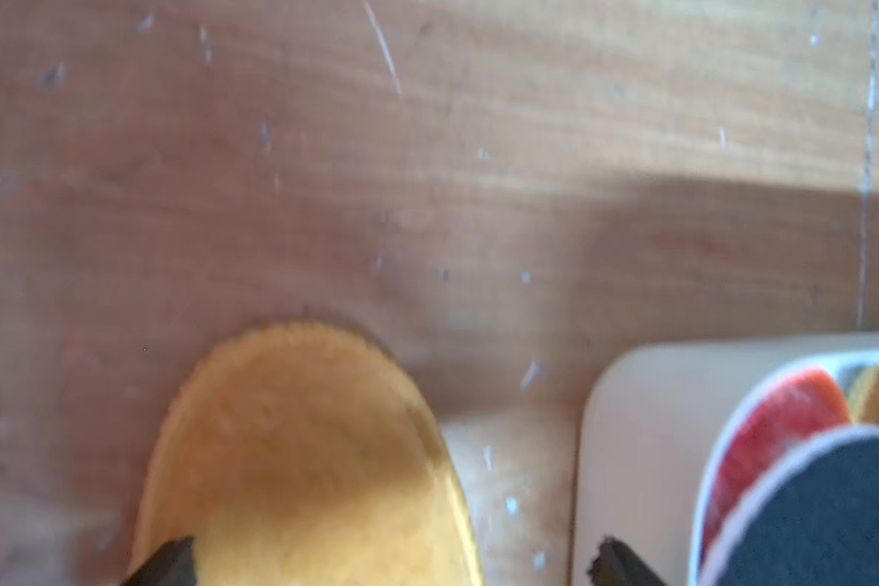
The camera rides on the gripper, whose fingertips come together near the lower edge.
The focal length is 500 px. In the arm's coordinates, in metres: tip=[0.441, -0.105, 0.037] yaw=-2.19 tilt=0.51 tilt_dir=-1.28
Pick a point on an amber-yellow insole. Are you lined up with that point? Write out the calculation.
Amber-yellow insole: pixel (302, 474)
Going straight down, the gripper lands at: (374, 540)
Offset right in the picture ~ -0.014 m
Offset up in the picture ~ 0.015 m
Picture right, in the arm's axes = (cos(yaw), sin(yaw)) = (cos(-2.19), sin(-2.19)) = (-0.580, -0.814)
Picture up, in the arm's axes = (-sin(yaw), cos(yaw)) = (0.814, -0.580)
Move = offset right * picture right + offset up * picture up = -0.014 * (-0.580, -0.814) + 0.015 * (0.814, -0.580) = (0.020, 0.003) m
Target = tip + move = (0.441, -0.105) + (0.020, 0.003) = (0.461, -0.102) m
Distance to move = sqrt(0.020**2 + 0.003**2) = 0.02022 m
Lined up (within 0.02 m)? 0.02022 >= 0.02, so no
